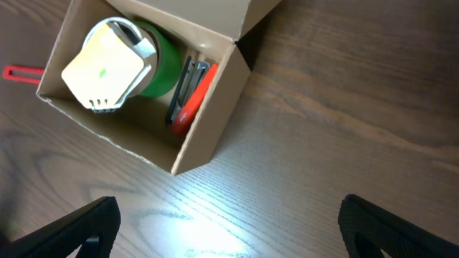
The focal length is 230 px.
1. Suppose a robot must pull the yellow notepad, not push it, so it ends up further off-centre in the image. Which side of the yellow notepad should the gripper hold, left or right?
left
2. Scanning the photo from its right edge to its left, does the centre come after or before the yellow notepad?
before
